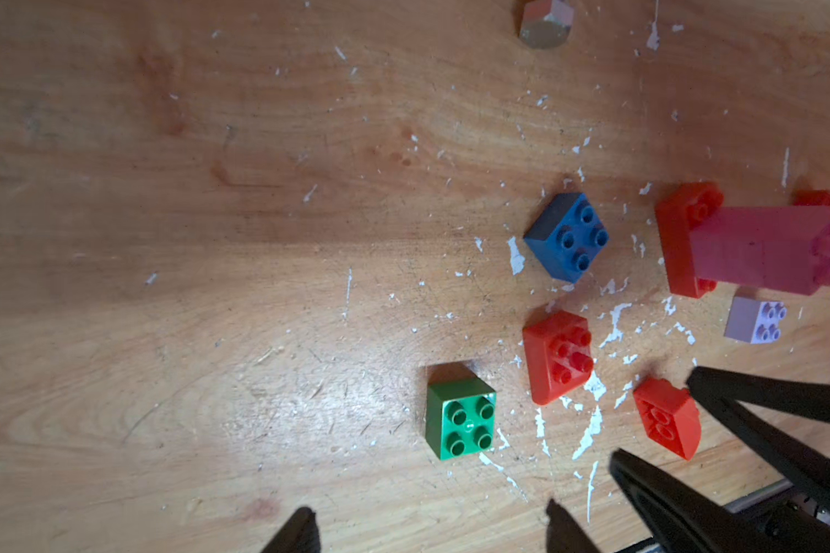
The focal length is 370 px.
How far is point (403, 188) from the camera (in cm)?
17.0
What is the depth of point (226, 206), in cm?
14.3
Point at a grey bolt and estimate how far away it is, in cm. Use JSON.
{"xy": [542, 20], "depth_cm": 16.0}
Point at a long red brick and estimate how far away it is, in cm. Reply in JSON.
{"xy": [677, 240], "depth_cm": 23.7}
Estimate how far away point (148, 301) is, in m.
0.14
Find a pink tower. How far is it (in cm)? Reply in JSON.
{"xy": [768, 251], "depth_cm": 19.6}
